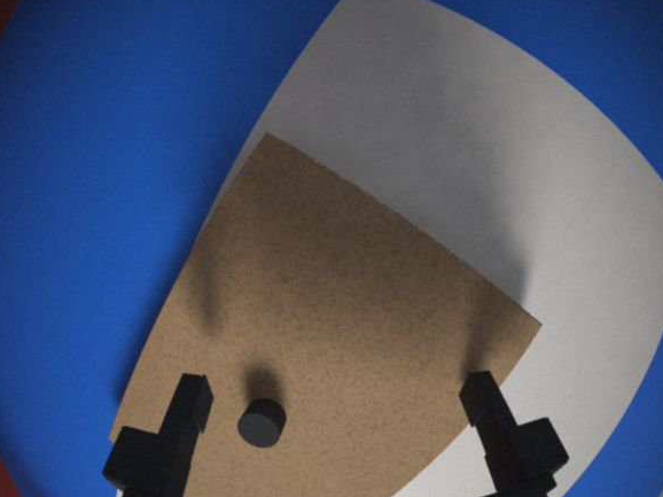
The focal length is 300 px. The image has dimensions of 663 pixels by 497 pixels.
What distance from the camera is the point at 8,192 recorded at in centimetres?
15.1

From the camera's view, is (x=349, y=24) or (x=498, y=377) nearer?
(x=498, y=377)

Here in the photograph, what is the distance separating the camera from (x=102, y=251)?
140 millimetres

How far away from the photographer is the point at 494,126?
12.4cm

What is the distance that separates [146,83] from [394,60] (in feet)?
0.472

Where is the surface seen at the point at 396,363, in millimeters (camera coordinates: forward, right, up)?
(109, 26, -44)

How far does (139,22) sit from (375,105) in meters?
0.184

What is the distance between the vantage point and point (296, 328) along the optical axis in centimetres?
11.1

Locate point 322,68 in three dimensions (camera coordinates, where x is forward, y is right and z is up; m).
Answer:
(0.130, -0.003, 0.089)

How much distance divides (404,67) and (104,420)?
28.9cm

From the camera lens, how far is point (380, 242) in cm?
10.9

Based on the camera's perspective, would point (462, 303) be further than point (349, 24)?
No

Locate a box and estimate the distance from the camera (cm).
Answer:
(320, 343), 11.1 cm

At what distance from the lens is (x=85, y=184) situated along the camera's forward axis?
0.463 ft

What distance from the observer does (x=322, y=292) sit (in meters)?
0.111

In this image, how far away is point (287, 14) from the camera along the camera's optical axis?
0.430 ft

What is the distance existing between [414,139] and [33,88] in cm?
33.1

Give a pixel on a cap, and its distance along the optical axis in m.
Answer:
(262,422), 0.100 m
